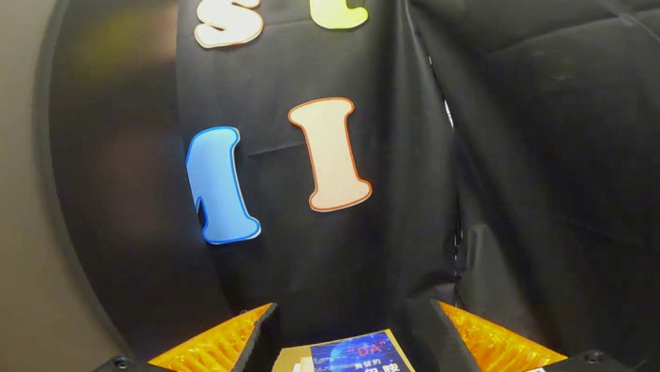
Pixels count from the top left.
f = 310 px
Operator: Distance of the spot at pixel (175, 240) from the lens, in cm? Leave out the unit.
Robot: 39.0
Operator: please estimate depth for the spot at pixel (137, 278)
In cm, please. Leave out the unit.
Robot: 26.3
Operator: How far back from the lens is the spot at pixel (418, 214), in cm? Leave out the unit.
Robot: 77.6
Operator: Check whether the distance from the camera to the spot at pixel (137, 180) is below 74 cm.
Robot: yes
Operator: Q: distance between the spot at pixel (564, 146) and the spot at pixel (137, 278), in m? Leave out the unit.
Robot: 0.618
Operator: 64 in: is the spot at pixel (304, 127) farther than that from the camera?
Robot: no
